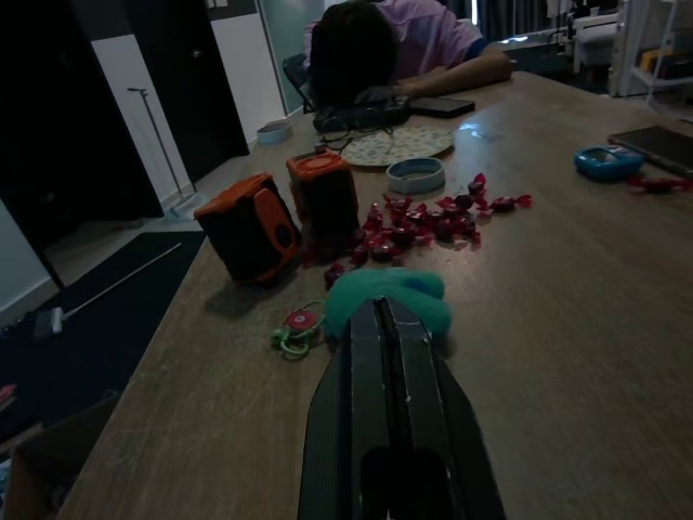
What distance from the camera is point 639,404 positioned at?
24.9 centimetres

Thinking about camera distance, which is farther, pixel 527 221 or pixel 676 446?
pixel 527 221

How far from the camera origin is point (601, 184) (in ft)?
1.607

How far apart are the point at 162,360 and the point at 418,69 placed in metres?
1.002

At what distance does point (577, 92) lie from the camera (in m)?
0.827

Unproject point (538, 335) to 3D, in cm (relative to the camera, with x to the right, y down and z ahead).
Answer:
(13.6, 5.3, 31.1)

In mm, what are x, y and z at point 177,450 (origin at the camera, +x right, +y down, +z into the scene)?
(-111, 123, 282)

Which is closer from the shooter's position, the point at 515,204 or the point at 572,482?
the point at 572,482

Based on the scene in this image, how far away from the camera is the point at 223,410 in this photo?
0.305 m

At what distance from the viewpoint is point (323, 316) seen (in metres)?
0.369

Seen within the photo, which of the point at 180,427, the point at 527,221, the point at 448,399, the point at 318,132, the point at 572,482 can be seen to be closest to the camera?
the point at 448,399

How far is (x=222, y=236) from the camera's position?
1.351ft

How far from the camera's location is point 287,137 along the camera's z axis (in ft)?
3.092

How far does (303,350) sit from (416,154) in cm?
43.9

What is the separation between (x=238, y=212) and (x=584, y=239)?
32.0 centimetres

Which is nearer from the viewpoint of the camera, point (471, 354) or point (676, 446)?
point (676, 446)

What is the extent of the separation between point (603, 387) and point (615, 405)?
1.4cm

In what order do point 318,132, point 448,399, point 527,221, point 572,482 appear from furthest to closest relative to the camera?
point 318,132
point 527,221
point 572,482
point 448,399

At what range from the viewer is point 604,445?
0.232m

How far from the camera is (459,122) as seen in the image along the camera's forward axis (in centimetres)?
80.8

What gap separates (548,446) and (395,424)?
0.211m

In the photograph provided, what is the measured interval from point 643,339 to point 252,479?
0.868ft

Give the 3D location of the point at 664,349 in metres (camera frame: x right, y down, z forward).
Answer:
(0.202, 0.057, 0.279)
